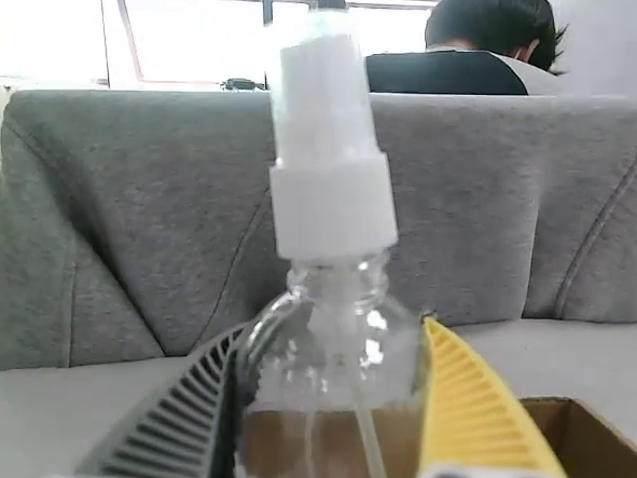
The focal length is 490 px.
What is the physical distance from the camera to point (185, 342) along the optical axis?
454 mm

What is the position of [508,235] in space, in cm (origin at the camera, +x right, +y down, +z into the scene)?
(17.0, -0.3, 43.8)

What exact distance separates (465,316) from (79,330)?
352mm

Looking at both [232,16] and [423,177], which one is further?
[232,16]

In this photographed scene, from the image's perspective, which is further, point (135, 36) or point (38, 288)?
point (135, 36)

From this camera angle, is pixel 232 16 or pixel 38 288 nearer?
pixel 38 288

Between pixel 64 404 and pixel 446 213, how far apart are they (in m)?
0.352

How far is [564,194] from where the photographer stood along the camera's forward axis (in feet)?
1.387

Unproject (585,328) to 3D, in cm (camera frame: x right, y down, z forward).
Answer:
(25.4, 8.5, 46.6)

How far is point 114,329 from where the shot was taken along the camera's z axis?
0.424 meters

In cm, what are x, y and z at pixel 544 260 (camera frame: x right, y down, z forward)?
(21.2, 2.0, 45.9)

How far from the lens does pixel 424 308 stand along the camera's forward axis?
1.548 ft

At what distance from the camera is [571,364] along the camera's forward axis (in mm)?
412

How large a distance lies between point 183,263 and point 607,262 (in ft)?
1.261

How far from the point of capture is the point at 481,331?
0.470 metres

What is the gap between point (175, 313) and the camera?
1.416ft

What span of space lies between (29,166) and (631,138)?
1.526 feet

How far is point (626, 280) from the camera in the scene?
0.461 meters

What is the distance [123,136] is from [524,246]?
0.349 metres

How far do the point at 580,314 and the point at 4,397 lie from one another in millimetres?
519

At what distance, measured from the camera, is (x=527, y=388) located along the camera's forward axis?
0.380 m
